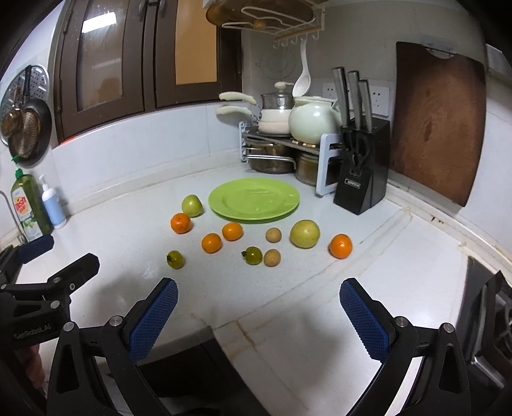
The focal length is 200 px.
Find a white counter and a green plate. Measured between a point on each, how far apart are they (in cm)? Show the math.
White counter: pixel (399, 256), depth ~ 30.7 cm
Green plate: pixel (254, 199), depth ~ 48.9 cm
Gap in the image plane ~ 30.9 cm
Depth gap = 48.9 - 30.7 = 18.2 cm
Straight-line distance = sqrt(gap in the image plane**2 + depth gap**2) = sqrt(30.9**2 + 18.2**2) = 35.9 cm
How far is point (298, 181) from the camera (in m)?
0.599
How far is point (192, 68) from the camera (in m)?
0.552
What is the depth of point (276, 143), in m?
0.583
